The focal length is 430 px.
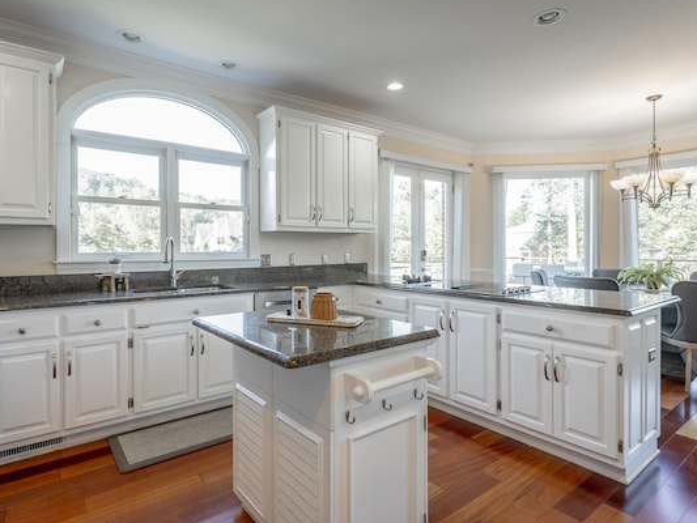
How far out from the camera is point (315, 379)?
4.72 feet

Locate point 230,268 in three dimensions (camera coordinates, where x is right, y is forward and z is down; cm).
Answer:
(-104, 371, 6)

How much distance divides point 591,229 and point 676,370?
2.11 metres

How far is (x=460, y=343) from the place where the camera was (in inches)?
119

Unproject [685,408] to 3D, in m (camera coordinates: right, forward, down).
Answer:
(2.52, 3.35, 1.10)

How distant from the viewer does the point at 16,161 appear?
2.48 m

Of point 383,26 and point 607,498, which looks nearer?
point 607,498

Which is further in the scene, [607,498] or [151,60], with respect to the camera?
[151,60]

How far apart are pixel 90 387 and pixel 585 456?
2905 millimetres

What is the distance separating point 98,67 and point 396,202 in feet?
10.5

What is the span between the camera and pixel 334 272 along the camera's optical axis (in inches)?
177

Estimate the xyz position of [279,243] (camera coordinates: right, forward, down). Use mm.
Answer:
(-669, 4050, -168)

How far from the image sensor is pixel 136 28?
2.72 m

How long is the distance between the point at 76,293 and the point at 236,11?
2.12 m

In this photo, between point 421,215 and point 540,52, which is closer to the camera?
point 540,52

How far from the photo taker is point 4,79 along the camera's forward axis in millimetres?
2426

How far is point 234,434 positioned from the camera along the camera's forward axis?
192cm

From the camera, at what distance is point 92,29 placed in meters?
2.72

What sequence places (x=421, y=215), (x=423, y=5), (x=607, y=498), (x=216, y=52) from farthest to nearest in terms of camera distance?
(x=421, y=215)
(x=216, y=52)
(x=423, y=5)
(x=607, y=498)

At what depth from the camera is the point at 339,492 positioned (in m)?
1.41

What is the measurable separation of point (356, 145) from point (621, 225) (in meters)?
3.77

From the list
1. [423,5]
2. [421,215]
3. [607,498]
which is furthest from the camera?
[421,215]

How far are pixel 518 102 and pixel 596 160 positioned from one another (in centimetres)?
212
